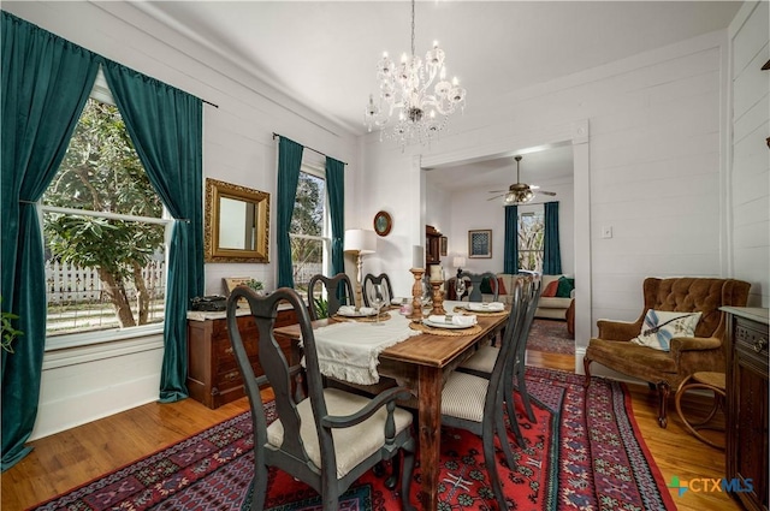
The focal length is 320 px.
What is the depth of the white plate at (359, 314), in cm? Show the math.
Endpoints: (336, 314), (376, 314)
Real size ~ 25.8 cm
Apparent size = 376 - 336 = 40 px
Distance = focal length * real size / apparent size = 320 * 25.8 / 40 = 206.4 cm
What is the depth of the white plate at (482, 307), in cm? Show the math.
Endpoints: (465, 307), (504, 307)
Real size ~ 30.5 cm
Apparent size = 504 - 465 = 39 px
Distance = focal length * real size / apparent size = 320 * 30.5 / 39 = 250.3 cm
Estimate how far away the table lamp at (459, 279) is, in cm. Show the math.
Endpoints: (458, 255), (460, 300)
Real size ~ 35.5 cm
Apparent size = sqrt((460 - 458)**2 + (300 - 255)**2) = 45 px
Distance = focal length * real size / apparent size = 320 * 35.5 / 45 = 252.4 cm
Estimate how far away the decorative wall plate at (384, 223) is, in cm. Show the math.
Endpoints: (383, 210), (383, 237)
Real size ~ 39.0 cm
Apparent size = 237 - 210 = 27 px
Distance = focal length * real size / apparent size = 320 * 39.0 / 27 = 462.2 cm
